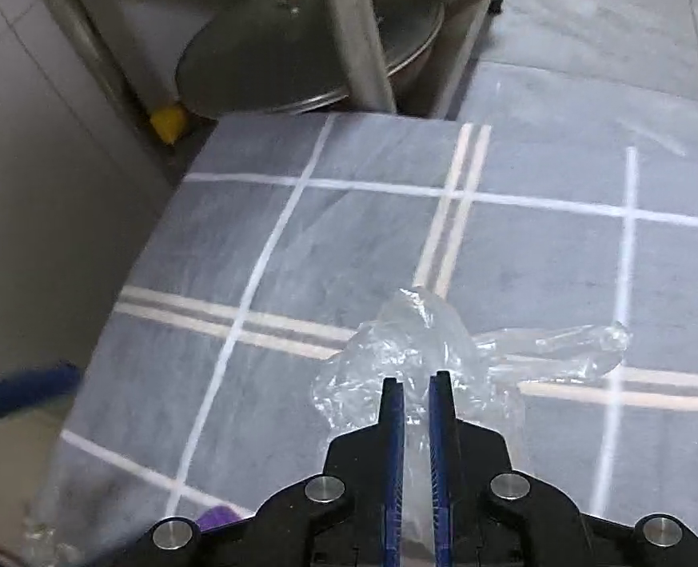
From the lens, pixel (224, 489) is about 0.284 metres away.
In terms of distance to the camera, between pixel (444, 107) and pixel (161, 267) the larger belongs to pixel (444, 107).
The distance from the camera to pixel (388, 232) is 0.344 metres.
